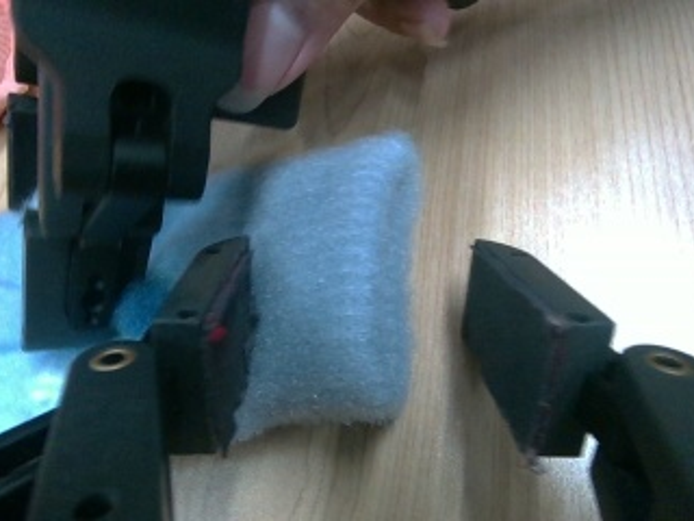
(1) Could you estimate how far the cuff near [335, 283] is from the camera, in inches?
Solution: 3.6 in.
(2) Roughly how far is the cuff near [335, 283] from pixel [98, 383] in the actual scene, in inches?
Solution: 1.8 in.
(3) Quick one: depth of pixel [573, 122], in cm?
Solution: 13.3 cm.
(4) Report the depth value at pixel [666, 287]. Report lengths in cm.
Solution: 10.7 cm.
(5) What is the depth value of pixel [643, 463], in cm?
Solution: 5.7 cm.
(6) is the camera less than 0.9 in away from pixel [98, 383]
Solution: No.
